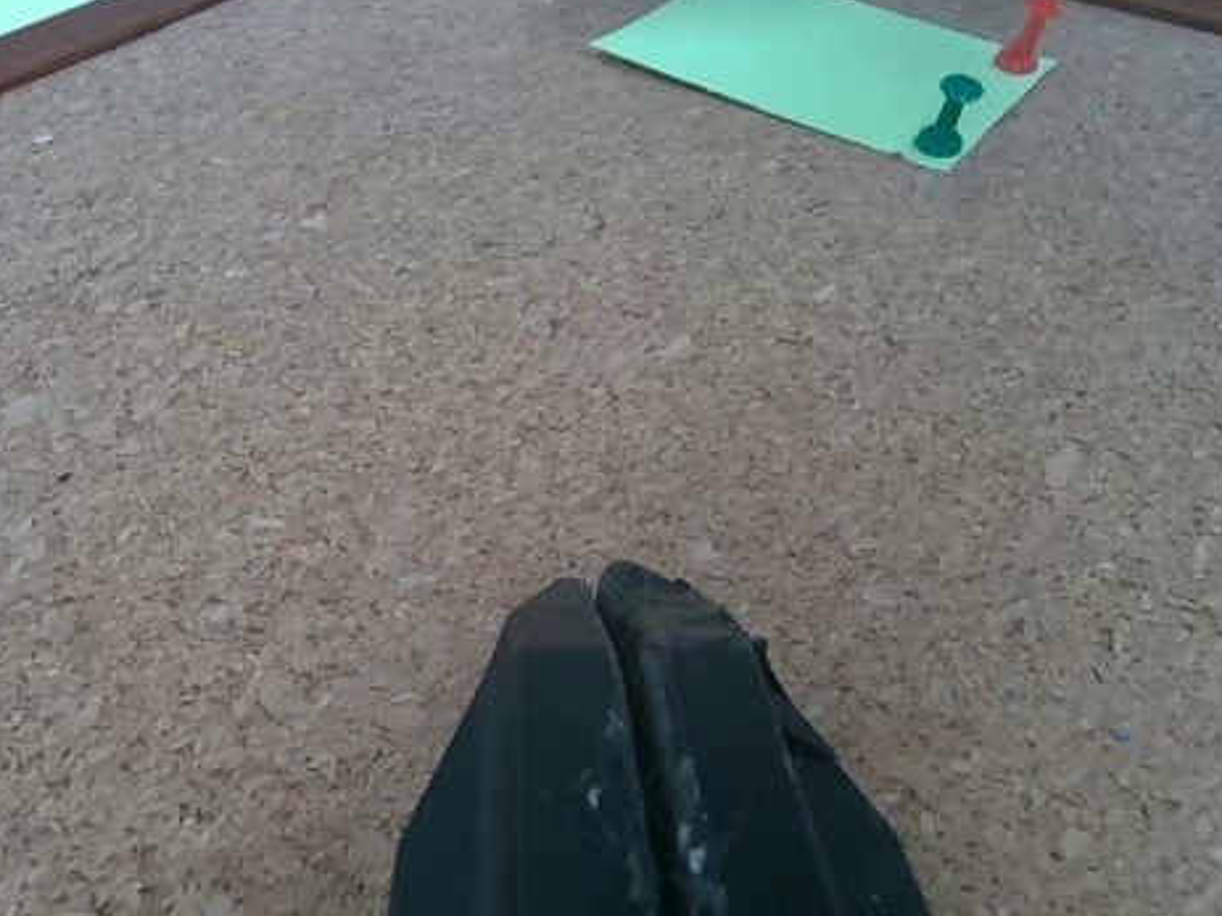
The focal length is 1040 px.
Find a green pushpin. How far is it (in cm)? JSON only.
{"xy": [943, 143], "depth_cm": 17.2}
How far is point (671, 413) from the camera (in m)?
0.129
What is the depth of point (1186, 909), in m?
0.088
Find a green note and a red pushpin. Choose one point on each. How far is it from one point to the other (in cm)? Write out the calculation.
Green note: pixel (830, 64), depth ≈ 19.3 cm
Red pushpin: pixel (1020, 59), depth ≈ 18.9 cm
Gap in the image plane ≈ 3.4 cm
Depth gap = 19.3 - 18.9 = 0.4 cm
Distance = √(gap in the image plane² + depth gap²) = √(3.4² + 0.4²) = 3.4 cm
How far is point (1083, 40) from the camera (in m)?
0.201
